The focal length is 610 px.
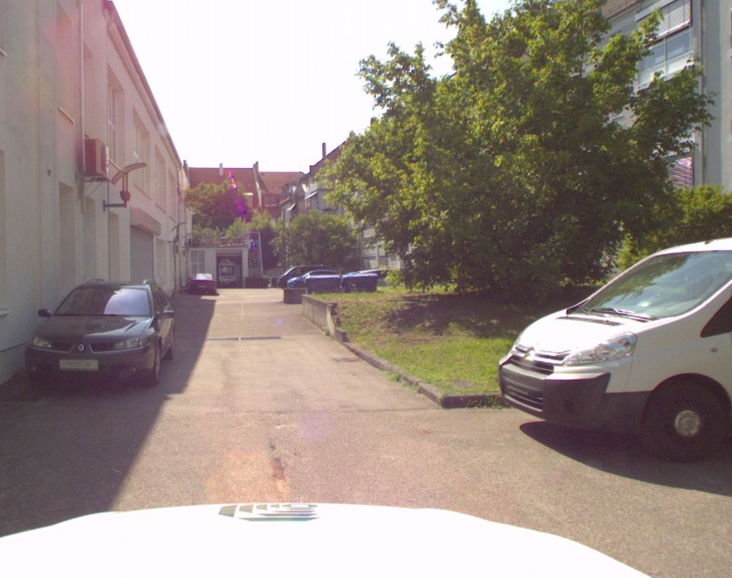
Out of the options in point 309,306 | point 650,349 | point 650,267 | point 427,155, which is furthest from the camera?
point 309,306

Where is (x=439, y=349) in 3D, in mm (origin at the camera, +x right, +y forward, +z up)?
(1124, 10880, -1009)

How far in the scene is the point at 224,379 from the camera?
28.8ft

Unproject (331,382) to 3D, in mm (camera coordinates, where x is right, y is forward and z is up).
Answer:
(-576, 8664, -1297)

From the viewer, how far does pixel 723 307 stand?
18.3ft

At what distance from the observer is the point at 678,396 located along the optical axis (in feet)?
18.2

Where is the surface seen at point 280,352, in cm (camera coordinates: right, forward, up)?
(-183, 1225, -126)

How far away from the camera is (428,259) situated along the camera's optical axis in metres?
16.2

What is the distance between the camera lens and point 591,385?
542 centimetres

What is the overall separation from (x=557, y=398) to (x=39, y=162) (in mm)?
8397

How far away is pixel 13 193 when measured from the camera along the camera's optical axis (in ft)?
27.1

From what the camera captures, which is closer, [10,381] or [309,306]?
[10,381]

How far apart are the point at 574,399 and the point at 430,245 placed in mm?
9491

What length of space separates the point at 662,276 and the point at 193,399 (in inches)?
200

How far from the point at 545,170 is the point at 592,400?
1075cm

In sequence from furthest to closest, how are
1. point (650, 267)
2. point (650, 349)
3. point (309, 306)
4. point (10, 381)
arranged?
point (309, 306) → point (10, 381) → point (650, 267) → point (650, 349)

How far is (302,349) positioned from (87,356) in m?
5.70

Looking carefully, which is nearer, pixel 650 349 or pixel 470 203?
pixel 650 349

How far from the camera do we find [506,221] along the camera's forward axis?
16.5 meters

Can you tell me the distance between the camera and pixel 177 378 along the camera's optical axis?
341 inches

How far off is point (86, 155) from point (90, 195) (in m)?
1.28

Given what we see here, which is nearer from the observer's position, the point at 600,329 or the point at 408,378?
the point at 600,329

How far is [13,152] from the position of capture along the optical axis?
8.25 meters
